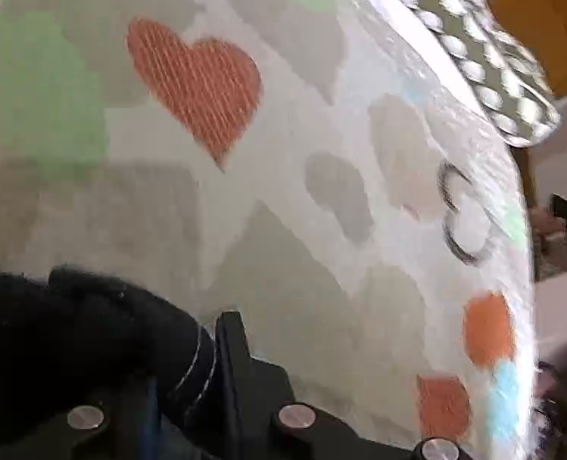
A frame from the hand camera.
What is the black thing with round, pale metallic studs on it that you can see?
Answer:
A dark fabric item with snap-like studs
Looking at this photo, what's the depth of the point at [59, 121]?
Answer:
184 mm
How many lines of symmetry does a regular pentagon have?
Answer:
Five
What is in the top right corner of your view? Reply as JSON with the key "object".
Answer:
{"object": "dark fabric with white polka dots"}
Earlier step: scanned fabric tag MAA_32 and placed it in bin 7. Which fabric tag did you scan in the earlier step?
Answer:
MAA_32
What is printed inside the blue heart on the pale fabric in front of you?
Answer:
Nothing visible; the heart is red, not blue.
